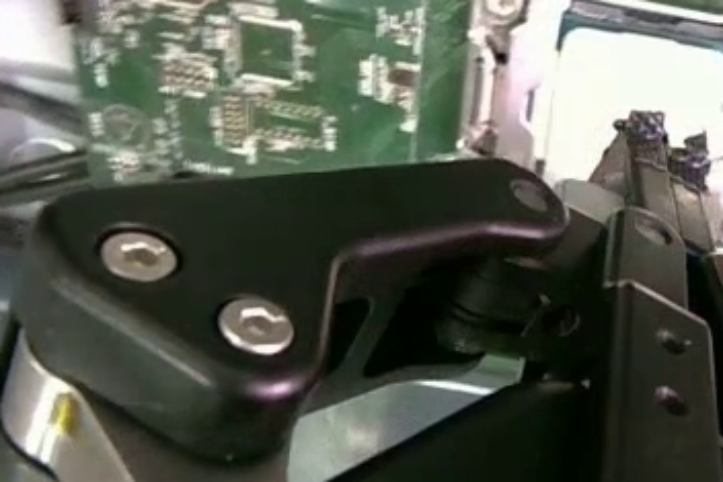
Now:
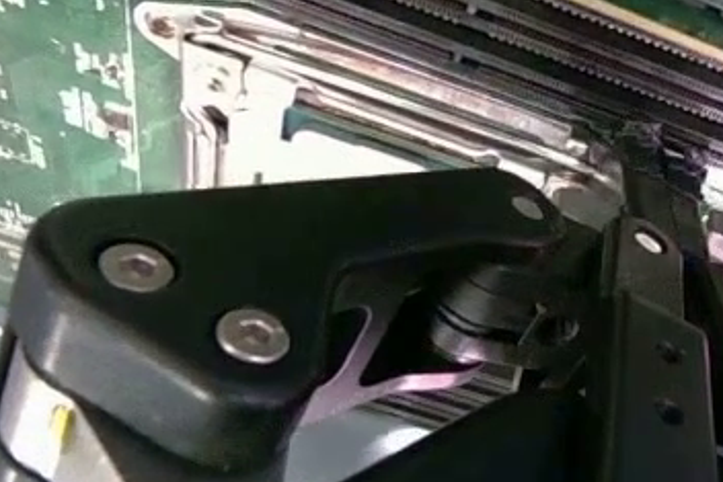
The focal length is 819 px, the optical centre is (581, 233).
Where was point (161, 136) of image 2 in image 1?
[439, 87]
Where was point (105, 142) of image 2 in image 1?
[390, 107]
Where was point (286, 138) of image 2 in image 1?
[559, 46]
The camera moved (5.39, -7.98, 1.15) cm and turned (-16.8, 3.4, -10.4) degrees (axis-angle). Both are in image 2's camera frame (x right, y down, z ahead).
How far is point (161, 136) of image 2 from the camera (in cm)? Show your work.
Match in image 1: (439, 87)
Lens distortion: small
Without the rotation = (439, 87) rotated by (16.8, -3.4, 10.4) degrees = (426, -217)
Parallax in y = -217 - 136 = -353 px
Pixels from centre = -217 - 233 = -450 px
Depth = (focal length · move down - pixels from centre · move ahead) / parallax = (819 · (-7.98) - (-450) · 1.15) / (-353) = (-6535.62 - (-517.5)) / (-353) = -6018.12 / (-353) = 17.0 cm
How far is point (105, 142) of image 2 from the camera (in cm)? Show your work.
Match in image 1: (390, 107)
Lens distortion: small
Without the rotation = (390, 107) rotated by (16.8, -3.4, 10.4) degrees = (368, -205)
Parallax in y = -205 - 142 = -347 px
Pixels from centre = -205 - 233 = -438 px
Depth = (focal length · move down - pixels from centre · move ahead) / parallax = (819 · (-7.98) - (-438) · 1.15) / (-347) = (-6535.62 - (-503.7)) / (-347) = -6031.92 / (-347) = 17.4 cm
